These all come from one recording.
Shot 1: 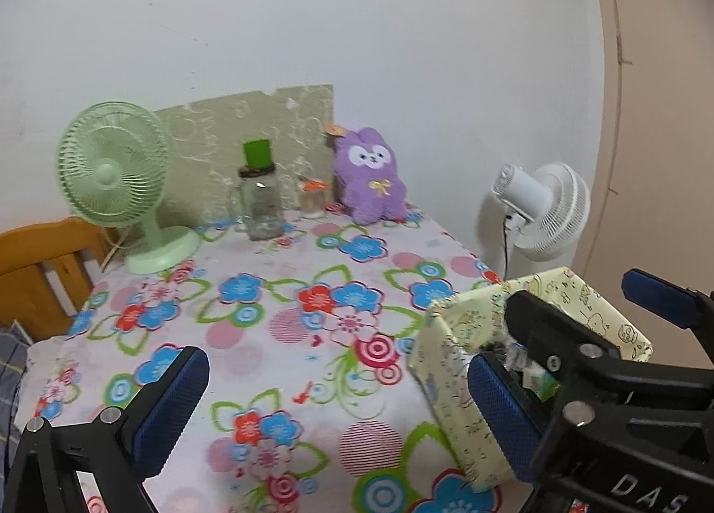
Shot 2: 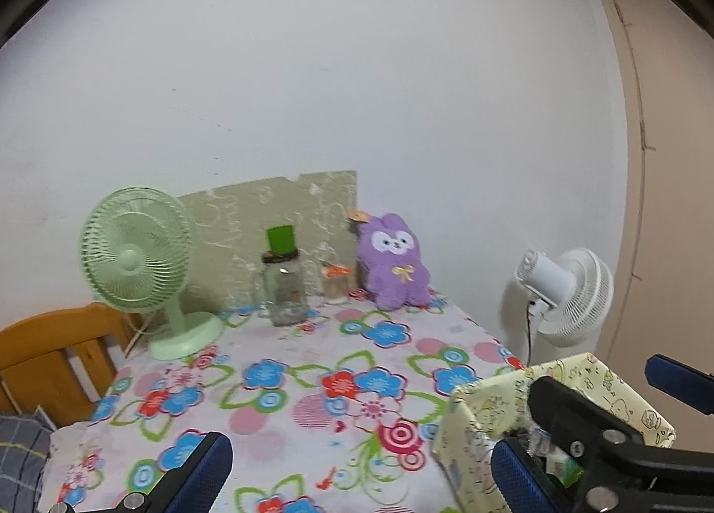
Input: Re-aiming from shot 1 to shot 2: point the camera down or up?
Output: up
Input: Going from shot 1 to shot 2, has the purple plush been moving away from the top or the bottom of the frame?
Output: the top
